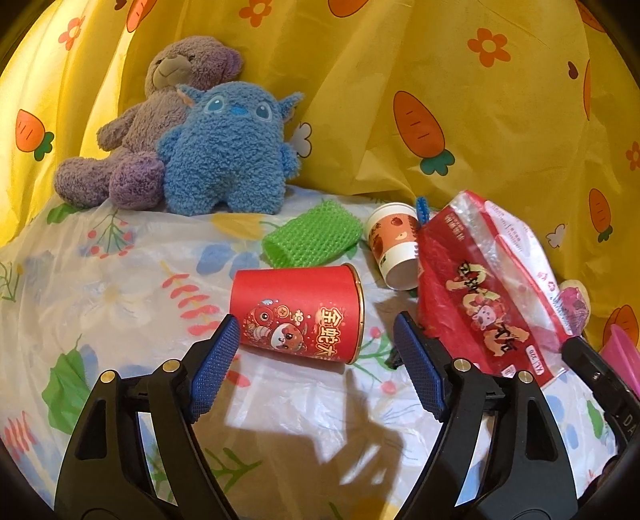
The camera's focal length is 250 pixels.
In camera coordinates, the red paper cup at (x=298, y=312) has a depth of 145 millimeters.
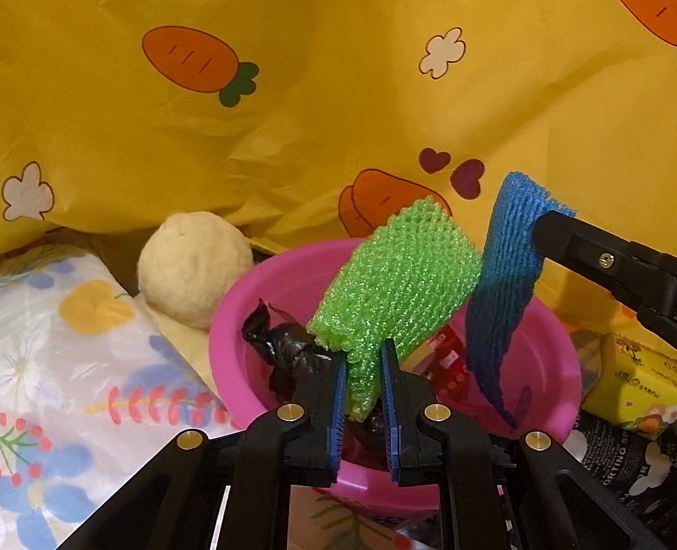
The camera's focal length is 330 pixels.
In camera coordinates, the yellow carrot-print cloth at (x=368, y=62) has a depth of 355 millimeters.
